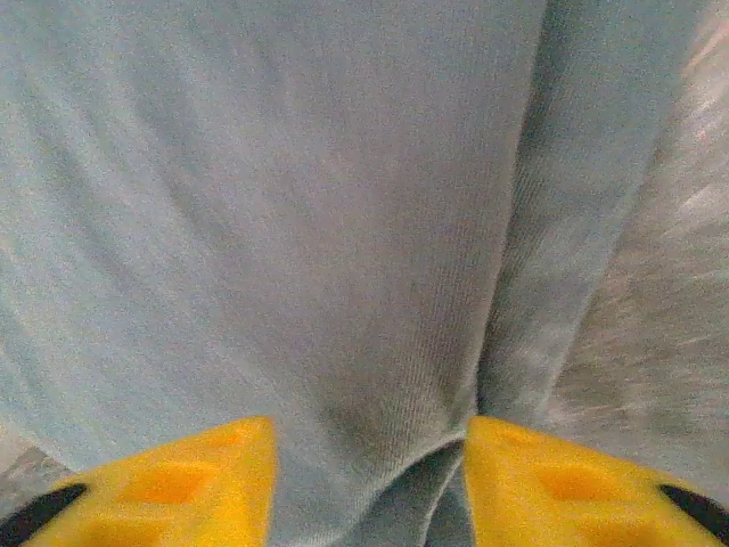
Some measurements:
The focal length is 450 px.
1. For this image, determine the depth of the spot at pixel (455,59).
84 millimeters
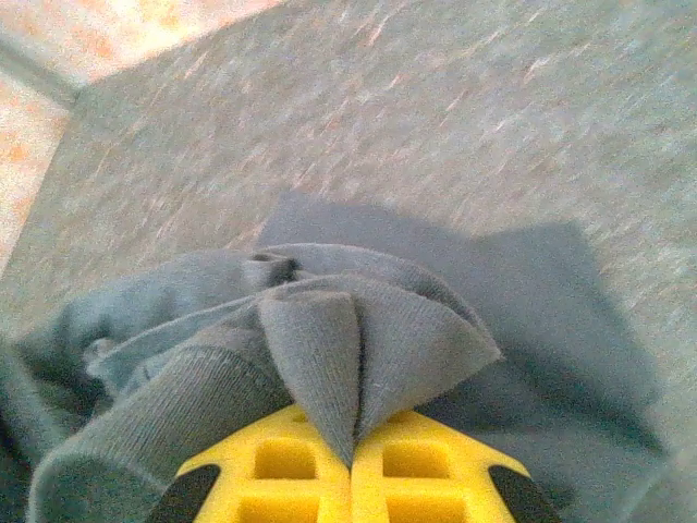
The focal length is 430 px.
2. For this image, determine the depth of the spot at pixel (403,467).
73 millimeters
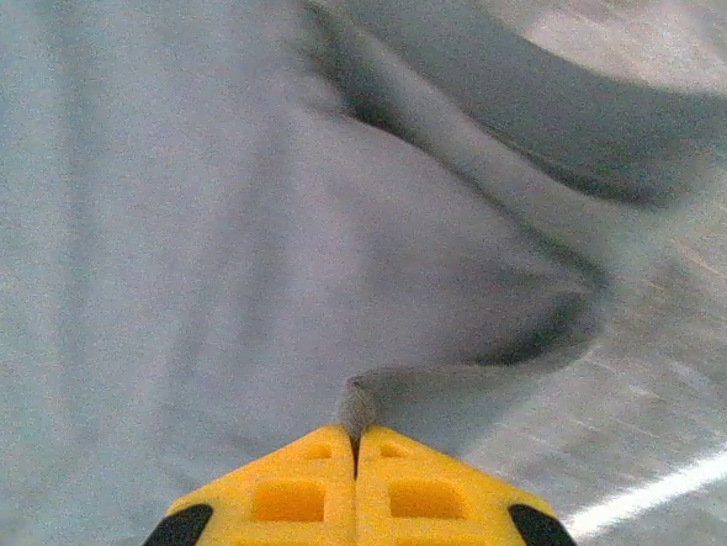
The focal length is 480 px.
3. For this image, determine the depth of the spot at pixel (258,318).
191 millimeters
